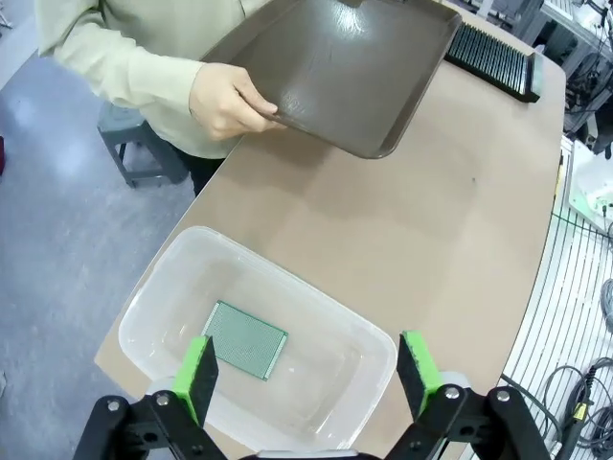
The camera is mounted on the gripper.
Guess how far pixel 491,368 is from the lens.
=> Around 0.48 meters
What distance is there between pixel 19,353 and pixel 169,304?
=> Around 1.55 meters
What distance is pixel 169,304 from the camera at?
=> Around 0.48 meters
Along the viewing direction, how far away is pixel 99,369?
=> Around 1.26 meters
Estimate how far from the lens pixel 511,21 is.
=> Around 2.01 meters
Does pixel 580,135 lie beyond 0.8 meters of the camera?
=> Yes
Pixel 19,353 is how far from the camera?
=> Around 1.24 meters
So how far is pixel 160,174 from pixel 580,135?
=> Around 2.48 meters
